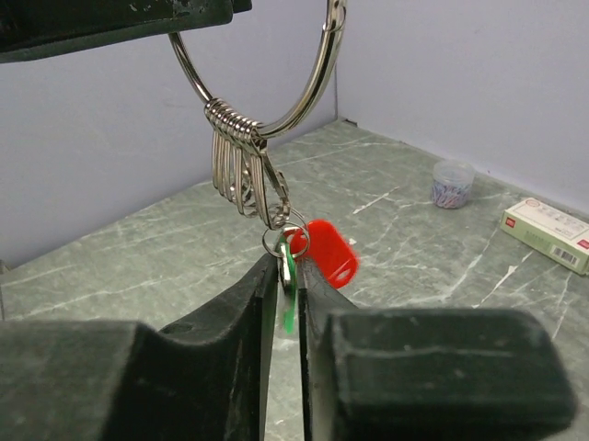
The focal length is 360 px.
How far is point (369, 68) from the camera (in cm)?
74.4
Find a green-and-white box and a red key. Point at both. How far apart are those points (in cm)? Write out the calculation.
Green-and-white box: pixel (543, 227), depth ≈ 45.4 cm
Red key: pixel (334, 256), depth ≈ 16.0 cm
Offset in the image plane ≈ 29.2 cm
Depth offset = 45.4 − 16.0 = 29.4 cm
Straight-line distance = √(offset in the image plane² + depth offset²) = √(29.2² + 29.4²) = 41.4 cm
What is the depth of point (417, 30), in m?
0.622
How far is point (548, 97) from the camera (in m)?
0.512
